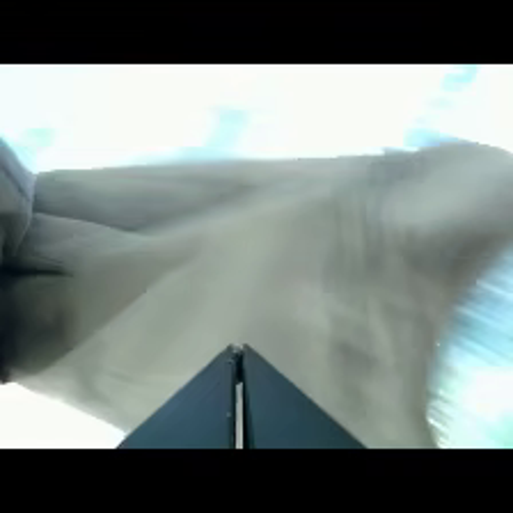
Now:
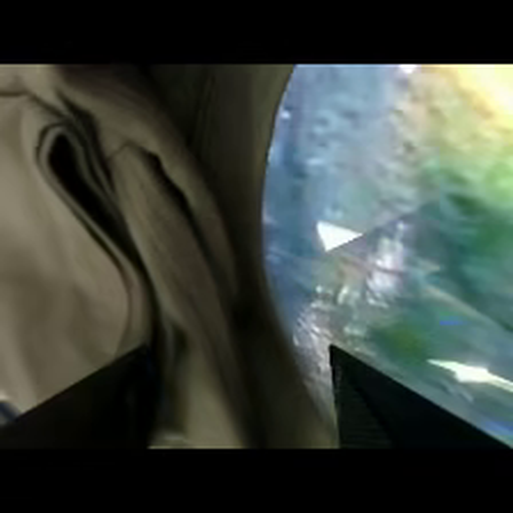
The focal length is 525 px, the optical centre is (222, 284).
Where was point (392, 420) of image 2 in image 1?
on the gripper
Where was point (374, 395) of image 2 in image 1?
on the gripper
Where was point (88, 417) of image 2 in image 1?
on the gripper
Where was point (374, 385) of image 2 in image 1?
on the gripper
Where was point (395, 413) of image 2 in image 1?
on the gripper
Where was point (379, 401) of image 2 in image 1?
on the gripper
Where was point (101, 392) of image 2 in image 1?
on the gripper
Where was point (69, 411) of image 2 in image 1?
on the gripper
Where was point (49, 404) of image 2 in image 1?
on the gripper
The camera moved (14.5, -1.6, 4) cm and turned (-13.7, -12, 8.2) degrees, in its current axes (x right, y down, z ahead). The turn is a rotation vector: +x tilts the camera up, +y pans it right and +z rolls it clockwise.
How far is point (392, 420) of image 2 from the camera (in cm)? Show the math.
Same point in image 1: it moves with the camera, so can't triangulate
Estimated depth: about 11.4 cm
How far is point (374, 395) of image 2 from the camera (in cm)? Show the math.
Same point in image 1: it moves with the camera, so can't triangulate
Estimated depth: about 12.5 cm
